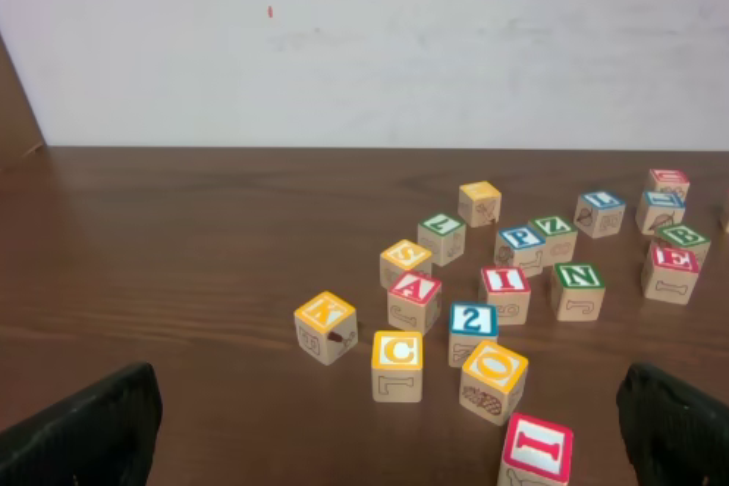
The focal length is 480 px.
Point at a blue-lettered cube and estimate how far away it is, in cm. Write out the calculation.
Location: (474, 316)
Endpoints: (449, 334), (497, 334)
Span in the image = 497 − 449 = 48 px
Actual span ≈ 2.9 cm
Depth = focal length × actual span ÷ span in the image = 480 × 2.9 ÷ 48 = 29.0 cm
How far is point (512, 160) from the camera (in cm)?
57.6
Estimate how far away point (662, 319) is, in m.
0.338
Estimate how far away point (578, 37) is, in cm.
53.3
